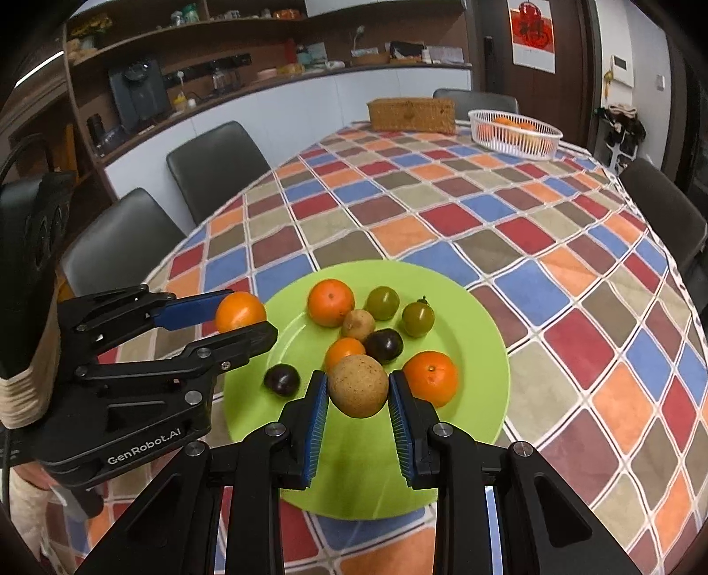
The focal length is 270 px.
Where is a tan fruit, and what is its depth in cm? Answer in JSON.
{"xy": [357, 384], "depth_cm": 10.5}
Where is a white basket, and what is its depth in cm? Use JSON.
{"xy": [539, 142], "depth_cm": 46.2}
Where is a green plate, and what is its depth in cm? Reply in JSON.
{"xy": [357, 482], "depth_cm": 14.5}
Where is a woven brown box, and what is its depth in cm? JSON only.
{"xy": [389, 114], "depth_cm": 65.3}
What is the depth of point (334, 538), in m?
0.129
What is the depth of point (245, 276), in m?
0.319
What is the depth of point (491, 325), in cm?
19.8
